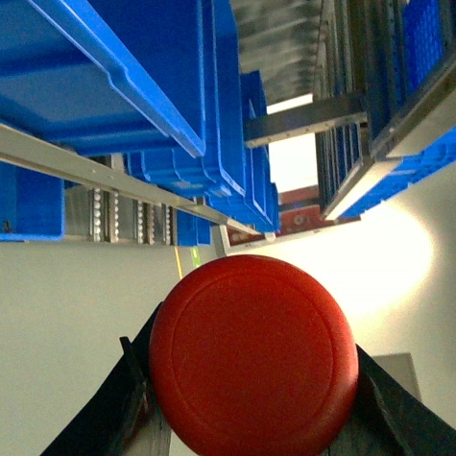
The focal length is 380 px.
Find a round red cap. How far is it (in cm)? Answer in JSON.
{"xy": [255, 355], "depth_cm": 7.1}
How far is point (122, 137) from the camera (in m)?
0.44
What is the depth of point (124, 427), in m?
0.06
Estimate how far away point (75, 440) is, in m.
0.06
